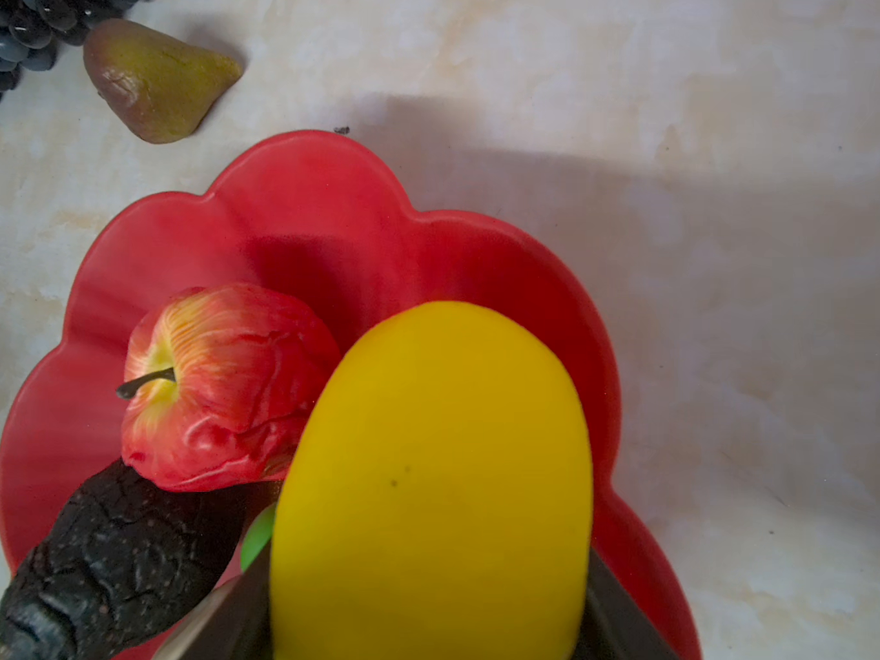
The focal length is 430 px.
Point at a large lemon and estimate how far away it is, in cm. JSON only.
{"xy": [413, 597], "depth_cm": 6.5}
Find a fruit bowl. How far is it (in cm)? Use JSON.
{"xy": [306, 223], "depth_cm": 16.8}
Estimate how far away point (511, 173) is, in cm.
17.9
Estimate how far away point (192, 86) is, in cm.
21.7
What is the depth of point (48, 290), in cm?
26.3
